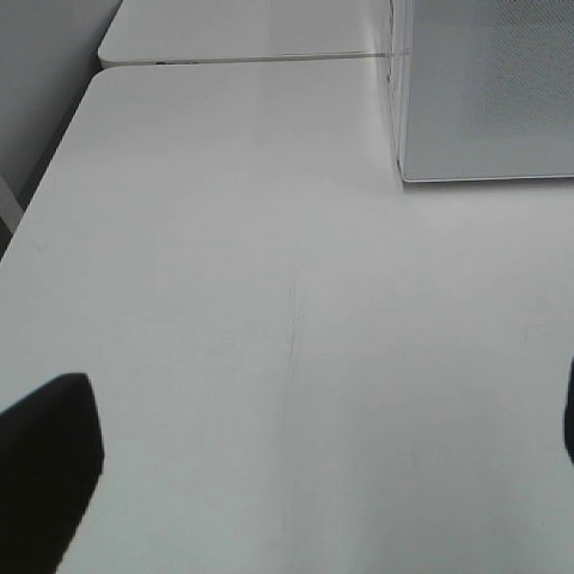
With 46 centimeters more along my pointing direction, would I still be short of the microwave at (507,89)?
No.

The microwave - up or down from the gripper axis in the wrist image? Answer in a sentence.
Judging by the wrist camera, the tool tip reaches alignment with the microwave by moving up.

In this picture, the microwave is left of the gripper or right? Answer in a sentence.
The side of the gripper that the microwave is on is the right.

